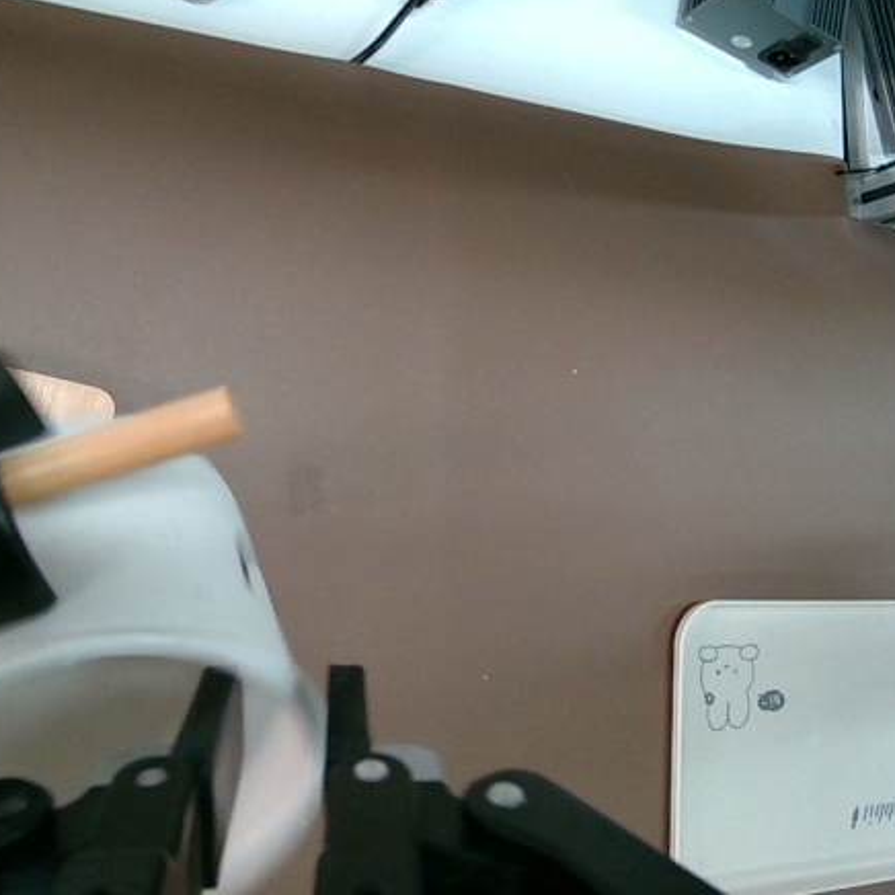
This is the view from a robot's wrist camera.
* **the white cup forward distance from tips along the approach axis:** 0.8 centimetres
* **side offset from the jaws to the white cup:** 5.1 centimetres left
